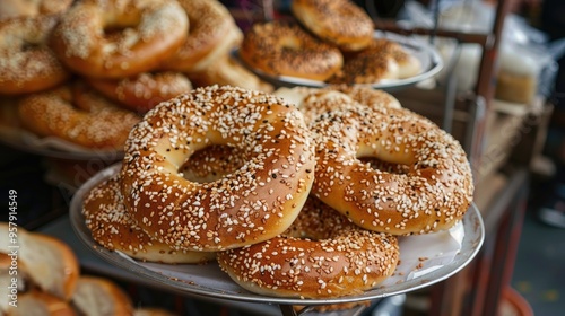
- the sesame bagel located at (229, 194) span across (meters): 0.120
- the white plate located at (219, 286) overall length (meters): 0.245
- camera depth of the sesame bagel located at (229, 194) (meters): 0.510
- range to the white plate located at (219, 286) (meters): 0.526
